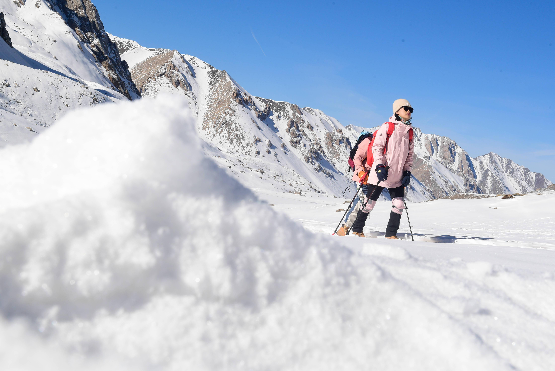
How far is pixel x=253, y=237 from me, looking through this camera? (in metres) Depth: 1.61m.
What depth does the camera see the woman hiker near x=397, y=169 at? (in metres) Around 4.18m.
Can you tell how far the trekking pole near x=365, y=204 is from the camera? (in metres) Looks like 4.34m.
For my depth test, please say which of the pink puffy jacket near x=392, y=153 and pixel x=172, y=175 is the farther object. The pink puffy jacket near x=392, y=153 is farther.
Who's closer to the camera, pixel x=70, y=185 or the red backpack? Pixel x=70, y=185, I think.
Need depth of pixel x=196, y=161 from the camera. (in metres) Close to 1.61m.
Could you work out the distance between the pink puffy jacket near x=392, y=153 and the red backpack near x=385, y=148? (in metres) It's about 0.12m.
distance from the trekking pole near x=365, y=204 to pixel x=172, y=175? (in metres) roughly 3.19m
